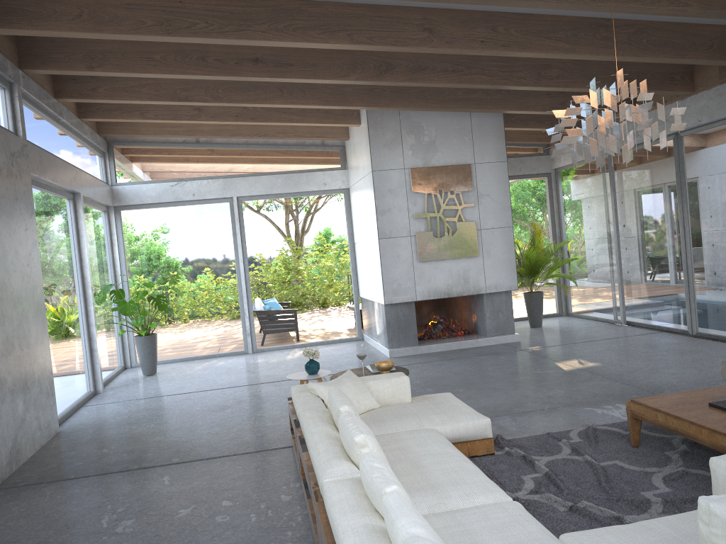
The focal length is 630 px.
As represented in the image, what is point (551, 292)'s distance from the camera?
1175cm

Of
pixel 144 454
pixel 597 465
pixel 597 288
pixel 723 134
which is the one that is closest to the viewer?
pixel 597 465

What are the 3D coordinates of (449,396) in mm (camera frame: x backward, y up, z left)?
(-5217, -1032, -721)

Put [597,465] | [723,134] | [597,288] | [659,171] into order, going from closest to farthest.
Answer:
[597,465]
[723,134]
[659,171]
[597,288]

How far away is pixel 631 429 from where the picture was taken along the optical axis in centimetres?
441

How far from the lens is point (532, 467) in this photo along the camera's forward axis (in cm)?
421

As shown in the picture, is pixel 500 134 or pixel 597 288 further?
pixel 597 288

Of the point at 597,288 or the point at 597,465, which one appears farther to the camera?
the point at 597,288

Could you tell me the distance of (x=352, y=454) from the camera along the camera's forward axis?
3.13m

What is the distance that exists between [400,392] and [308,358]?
462 cm

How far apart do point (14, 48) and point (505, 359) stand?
6576mm

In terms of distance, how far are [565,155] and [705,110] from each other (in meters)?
3.48

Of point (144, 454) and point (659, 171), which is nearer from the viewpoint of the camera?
point (144, 454)

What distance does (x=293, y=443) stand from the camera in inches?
191

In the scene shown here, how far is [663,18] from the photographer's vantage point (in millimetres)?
6361

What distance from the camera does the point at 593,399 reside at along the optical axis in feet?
19.0

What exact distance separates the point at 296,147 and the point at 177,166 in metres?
2.02

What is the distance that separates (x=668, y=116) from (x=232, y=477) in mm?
7222

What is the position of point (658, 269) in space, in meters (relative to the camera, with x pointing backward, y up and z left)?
(-9.12, 0.04, -4.28)

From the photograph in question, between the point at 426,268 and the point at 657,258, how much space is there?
3.36 m

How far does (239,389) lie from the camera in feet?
25.6

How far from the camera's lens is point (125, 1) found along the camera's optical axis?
5512 millimetres

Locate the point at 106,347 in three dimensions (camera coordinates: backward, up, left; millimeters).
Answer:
(-9426, -1132, 3842)
